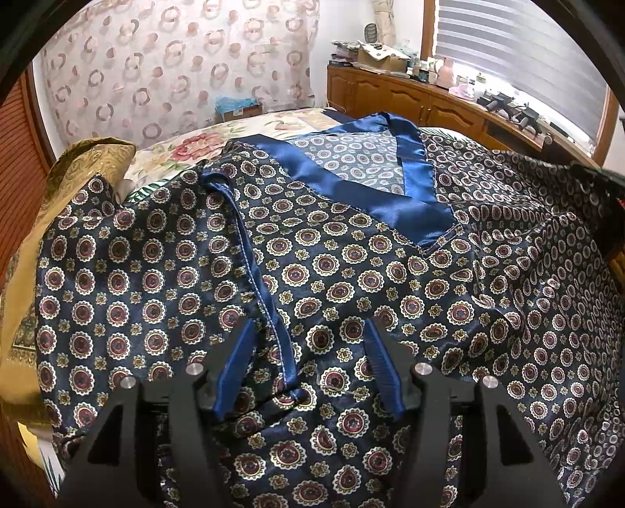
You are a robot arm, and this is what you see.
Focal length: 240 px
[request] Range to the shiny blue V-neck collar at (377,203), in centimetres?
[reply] 16.9 centimeters.
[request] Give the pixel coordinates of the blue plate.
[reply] No blue plate visible.
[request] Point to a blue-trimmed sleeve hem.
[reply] (266,297)
